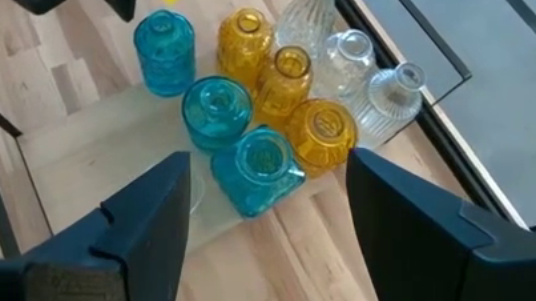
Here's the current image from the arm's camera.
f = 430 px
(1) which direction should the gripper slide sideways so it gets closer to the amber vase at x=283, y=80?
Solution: right
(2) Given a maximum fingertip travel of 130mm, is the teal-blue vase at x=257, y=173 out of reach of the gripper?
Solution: yep
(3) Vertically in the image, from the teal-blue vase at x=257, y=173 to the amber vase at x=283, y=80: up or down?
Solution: up
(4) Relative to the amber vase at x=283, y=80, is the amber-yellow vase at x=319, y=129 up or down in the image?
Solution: down
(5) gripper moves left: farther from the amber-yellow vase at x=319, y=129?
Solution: yep
